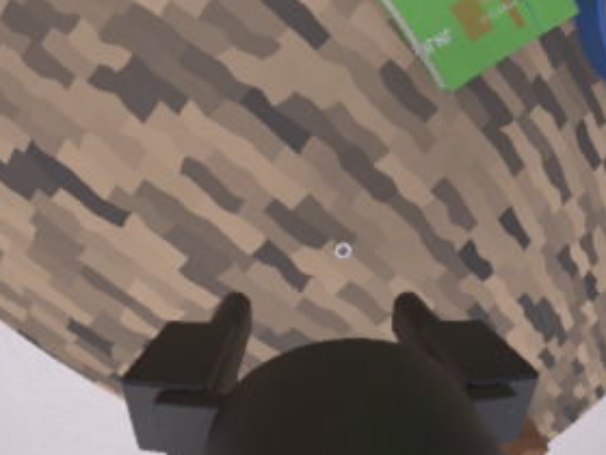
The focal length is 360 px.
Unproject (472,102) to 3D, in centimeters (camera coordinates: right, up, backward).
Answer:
(10.5, 8.0, -20.3)

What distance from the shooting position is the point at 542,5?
0.165 meters

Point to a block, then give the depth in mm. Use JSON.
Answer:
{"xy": [527, 447], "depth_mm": 285}

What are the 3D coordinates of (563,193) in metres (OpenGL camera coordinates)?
(0.201, 0.032, -0.232)

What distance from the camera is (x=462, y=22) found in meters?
0.170

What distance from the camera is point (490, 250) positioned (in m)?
0.244

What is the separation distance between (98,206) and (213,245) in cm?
8.0

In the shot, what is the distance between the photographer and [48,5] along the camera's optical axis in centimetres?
15.4

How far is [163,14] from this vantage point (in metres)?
0.169

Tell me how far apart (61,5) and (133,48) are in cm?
6.0

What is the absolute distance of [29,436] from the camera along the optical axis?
134.5cm

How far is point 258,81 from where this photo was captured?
0.623ft

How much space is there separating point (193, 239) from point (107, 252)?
2.45 inches

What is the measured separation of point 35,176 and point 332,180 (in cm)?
19.2

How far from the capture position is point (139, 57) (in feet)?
0.579
